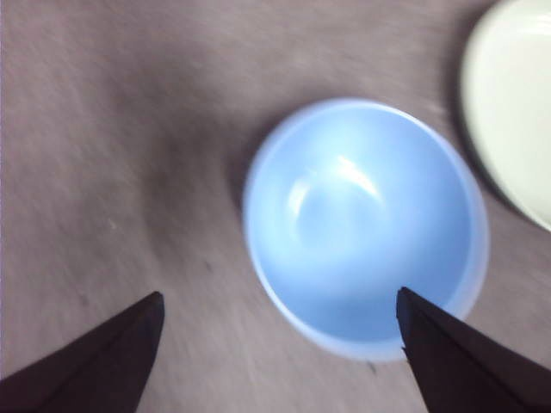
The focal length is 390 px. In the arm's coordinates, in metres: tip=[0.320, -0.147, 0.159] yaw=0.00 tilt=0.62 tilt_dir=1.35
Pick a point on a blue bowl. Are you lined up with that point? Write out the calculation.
Blue bowl: pixel (364, 206)
Where the gripper would land if lowered vertically: (251, 303)
Gap right in the image: about 0.075 m
Gap up in the image: about 0.063 m
Image right, in the arm's axes = (cos(yaw), sin(yaw)) = (cos(0.00), sin(0.00)) = (1.000, 0.000)
Image up, in the arm's axes = (-sin(yaw), cos(yaw)) = (0.000, 1.000)
Move = gap right * image right + gap up * image up = 0.075 * (1.000, 0.000) + 0.063 * (0.000, 1.000) = (0.075, 0.063) m
Goal = tip + move = (0.320, -0.147) + (0.075, 0.063) = (0.395, -0.084) m
Length of the move = sqrt(0.075^2 + 0.063^2) = 0.098 m
Lined up (within 0.02 m)? 0.098 >= 0.02, so no
